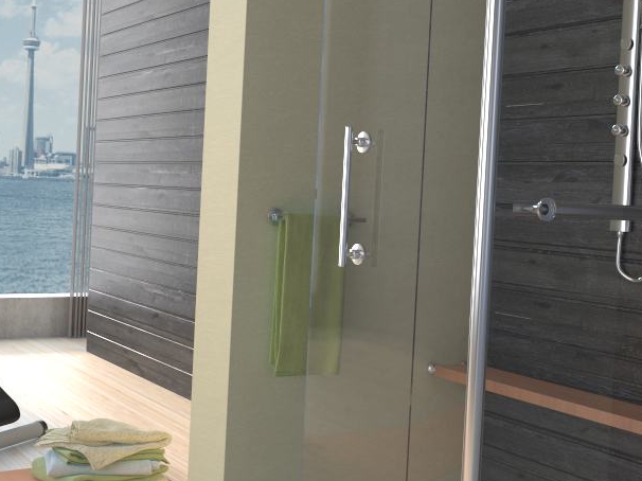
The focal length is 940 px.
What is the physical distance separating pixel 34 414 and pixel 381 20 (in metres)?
2.74

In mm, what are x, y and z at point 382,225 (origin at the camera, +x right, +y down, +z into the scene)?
(128, -33, 1972)

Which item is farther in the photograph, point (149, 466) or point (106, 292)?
point (106, 292)

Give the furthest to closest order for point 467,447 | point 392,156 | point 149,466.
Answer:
point 149,466 → point 392,156 → point 467,447

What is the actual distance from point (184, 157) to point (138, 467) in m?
1.90

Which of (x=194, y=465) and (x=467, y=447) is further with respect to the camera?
(x=194, y=465)

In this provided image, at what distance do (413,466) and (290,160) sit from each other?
93 cm

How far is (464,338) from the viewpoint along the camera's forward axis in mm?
1775

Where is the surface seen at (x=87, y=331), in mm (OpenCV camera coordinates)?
(-1406, 546, 5585)

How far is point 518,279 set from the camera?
1.80 m

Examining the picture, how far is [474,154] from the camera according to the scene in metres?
1.76

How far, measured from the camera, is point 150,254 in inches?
191

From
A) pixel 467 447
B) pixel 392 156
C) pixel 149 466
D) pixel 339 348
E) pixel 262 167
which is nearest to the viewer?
pixel 467 447

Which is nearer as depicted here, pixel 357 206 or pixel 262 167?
pixel 357 206

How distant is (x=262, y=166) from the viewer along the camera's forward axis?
8.02ft

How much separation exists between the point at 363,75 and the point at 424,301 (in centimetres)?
51

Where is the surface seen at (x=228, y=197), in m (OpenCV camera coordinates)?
(-0.24, -0.11, 2.45)

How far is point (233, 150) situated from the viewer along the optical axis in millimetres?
2427

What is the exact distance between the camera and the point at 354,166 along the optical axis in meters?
2.05

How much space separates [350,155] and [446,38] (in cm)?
32

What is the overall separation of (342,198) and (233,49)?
658 mm

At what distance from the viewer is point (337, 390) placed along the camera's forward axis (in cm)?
209

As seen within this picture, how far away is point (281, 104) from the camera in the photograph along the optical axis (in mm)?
2466
